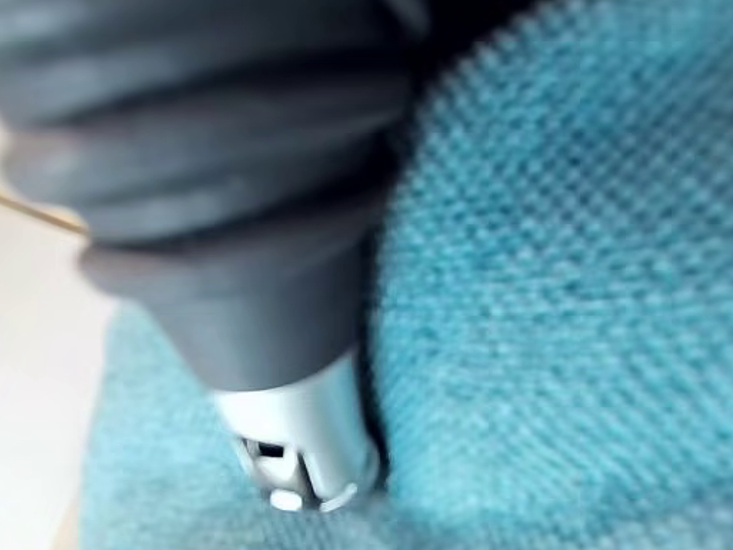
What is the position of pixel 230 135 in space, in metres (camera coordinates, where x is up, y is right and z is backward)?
(0.020, -0.020, -0.066)

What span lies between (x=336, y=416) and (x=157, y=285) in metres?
0.04

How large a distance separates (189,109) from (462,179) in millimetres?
43

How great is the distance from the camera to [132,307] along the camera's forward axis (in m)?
0.14

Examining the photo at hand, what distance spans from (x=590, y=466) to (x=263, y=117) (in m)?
0.08

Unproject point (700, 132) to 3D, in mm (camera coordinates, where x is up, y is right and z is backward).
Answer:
(22, 51, -64)

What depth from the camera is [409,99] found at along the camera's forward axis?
0.251 feet

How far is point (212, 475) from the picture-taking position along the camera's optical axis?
0.306 feet

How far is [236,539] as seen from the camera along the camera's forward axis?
0.09 m

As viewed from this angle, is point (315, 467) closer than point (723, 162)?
No

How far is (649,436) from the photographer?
7.1 cm

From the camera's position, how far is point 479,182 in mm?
75

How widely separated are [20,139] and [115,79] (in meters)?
0.02

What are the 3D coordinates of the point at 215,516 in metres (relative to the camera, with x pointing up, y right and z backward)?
(-0.052, -0.033, -0.090)

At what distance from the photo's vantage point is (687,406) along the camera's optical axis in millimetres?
66

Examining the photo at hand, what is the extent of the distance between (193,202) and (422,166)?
38mm

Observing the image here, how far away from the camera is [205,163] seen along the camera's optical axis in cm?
6.7

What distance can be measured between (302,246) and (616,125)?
5.7 centimetres

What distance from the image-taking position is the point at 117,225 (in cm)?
7.5
